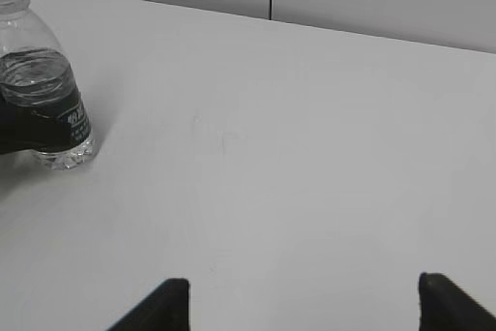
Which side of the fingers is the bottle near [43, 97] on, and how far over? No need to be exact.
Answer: left 22 cm
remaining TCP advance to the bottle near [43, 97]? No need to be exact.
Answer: 31 cm
